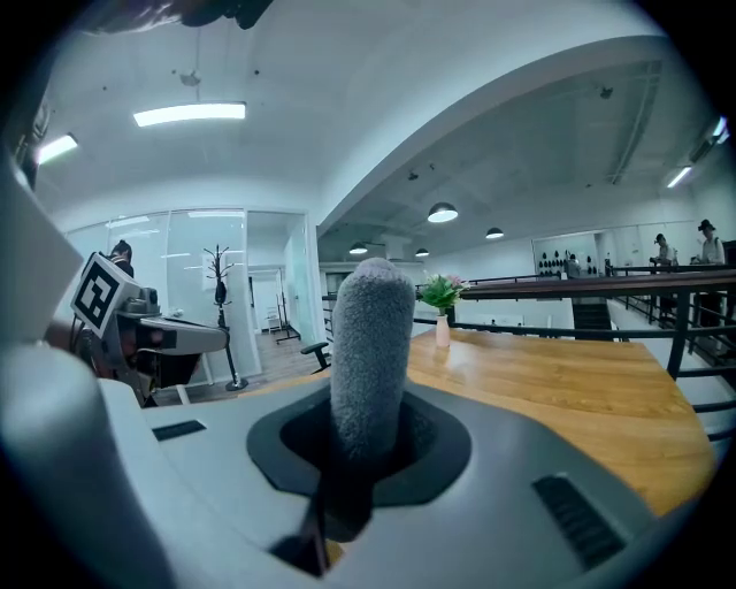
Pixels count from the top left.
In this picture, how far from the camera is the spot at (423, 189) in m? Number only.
3.45

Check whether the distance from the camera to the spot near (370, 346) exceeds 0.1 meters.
No

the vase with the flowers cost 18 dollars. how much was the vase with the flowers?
18 dollars

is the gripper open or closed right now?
closed around the grey fuzzy thing

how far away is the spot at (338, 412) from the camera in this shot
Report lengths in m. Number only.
0.07

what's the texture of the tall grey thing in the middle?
soft and fuzzy

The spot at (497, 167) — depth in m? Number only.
2.47

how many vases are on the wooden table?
there's one vase on the table.

